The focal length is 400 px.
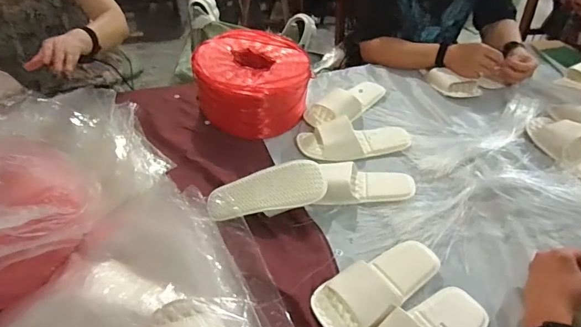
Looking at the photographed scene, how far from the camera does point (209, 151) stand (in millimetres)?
900

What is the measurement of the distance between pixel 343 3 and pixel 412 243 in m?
1.237

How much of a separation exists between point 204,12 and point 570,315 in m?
1.297

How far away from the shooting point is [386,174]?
81.8 centimetres

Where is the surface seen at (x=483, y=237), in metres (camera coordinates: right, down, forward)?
(0.330, 0.129, 0.709)

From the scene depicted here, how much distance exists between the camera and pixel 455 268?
666 millimetres

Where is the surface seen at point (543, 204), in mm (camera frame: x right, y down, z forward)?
(451, 76, 752)

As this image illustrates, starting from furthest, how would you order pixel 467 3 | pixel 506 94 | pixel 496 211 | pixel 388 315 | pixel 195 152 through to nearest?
pixel 467 3 > pixel 506 94 > pixel 195 152 > pixel 496 211 > pixel 388 315

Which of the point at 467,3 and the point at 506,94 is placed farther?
the point at 467,3

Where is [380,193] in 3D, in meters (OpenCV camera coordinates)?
(0.171, 0.058, 0.781)

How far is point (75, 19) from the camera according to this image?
1090 mm

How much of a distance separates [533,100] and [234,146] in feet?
2.271

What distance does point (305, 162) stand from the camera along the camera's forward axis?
77.1 cm

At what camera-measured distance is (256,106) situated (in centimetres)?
92.2

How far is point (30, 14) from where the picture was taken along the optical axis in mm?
1047

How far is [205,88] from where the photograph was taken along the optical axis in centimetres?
88.2

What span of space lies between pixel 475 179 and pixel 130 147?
2.239ft

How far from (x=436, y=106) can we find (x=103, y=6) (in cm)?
90.8

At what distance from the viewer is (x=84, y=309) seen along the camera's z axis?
52.9cm

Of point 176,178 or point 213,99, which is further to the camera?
point 213,99

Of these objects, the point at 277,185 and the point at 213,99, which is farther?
the point at 213,99

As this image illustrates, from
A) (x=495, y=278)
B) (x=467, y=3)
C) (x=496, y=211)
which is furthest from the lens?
(x=467, y=3)

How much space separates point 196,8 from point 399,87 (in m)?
0.758
